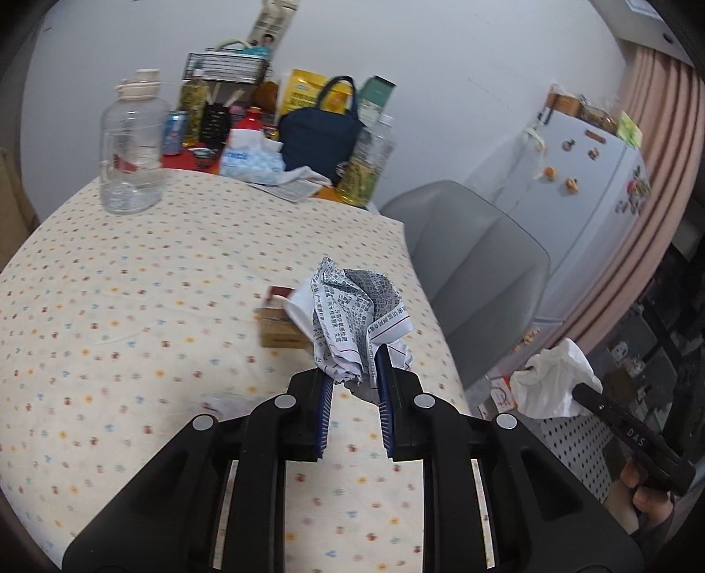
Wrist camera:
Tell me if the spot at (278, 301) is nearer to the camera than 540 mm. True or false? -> true
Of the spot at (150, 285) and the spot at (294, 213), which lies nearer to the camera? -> spot at (150, 285)
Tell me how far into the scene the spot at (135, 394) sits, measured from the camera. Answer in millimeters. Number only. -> 160
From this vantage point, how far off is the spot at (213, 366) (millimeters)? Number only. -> 216
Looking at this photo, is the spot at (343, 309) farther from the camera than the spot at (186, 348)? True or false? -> false
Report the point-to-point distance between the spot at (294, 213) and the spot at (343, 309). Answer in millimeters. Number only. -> 418
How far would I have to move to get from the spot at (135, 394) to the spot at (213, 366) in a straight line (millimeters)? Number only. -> 82
